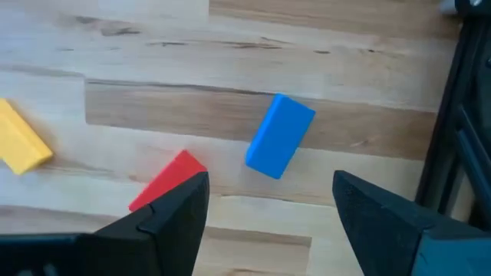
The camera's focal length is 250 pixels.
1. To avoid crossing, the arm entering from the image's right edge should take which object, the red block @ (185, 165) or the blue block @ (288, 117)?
the blue block
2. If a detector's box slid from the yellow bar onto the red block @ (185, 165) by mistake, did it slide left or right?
right
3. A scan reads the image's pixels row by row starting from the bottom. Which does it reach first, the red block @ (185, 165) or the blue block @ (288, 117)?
the red block
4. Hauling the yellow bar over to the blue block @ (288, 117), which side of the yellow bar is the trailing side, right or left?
left
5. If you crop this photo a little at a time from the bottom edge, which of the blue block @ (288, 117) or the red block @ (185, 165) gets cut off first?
the red block
